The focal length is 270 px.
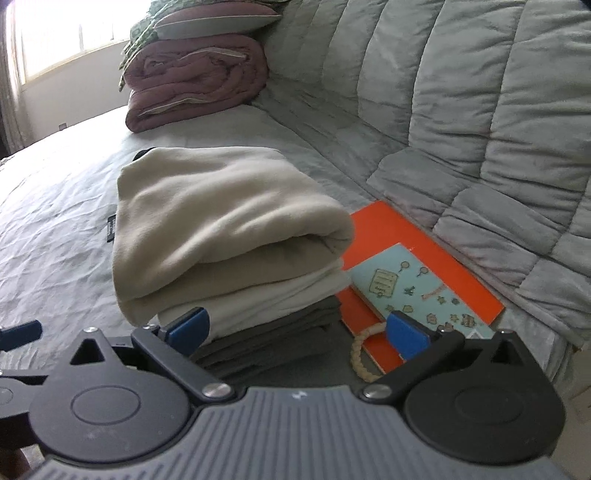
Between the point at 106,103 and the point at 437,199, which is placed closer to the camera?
the point at 437,199

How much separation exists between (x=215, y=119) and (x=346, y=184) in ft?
1.785

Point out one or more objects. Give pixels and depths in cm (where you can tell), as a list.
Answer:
- grey quilted cover (462,111): 28.7 cm
- rope ring (364,355)
- orange board (425,251): 32.2 cm

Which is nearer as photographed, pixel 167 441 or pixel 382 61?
pixel 167 441

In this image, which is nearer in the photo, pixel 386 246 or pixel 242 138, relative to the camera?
pixel 386 246

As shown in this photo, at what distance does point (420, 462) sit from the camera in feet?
0.110

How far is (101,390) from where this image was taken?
0.153ft

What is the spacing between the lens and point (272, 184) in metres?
0.217

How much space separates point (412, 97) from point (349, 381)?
15.79 inches

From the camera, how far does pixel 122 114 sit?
1.017 m

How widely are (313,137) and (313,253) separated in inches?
16.33

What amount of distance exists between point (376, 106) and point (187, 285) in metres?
0.434

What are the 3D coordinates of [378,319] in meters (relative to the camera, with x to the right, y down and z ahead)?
(0.083, 0.075, 0.265)

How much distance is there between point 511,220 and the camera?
24.9cm

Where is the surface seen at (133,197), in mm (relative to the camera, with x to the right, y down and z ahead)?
(-140, -41, 204)

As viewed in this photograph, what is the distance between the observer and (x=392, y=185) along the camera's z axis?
38.9cm

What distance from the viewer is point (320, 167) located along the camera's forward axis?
1.585 ft

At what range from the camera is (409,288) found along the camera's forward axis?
0.281 metres
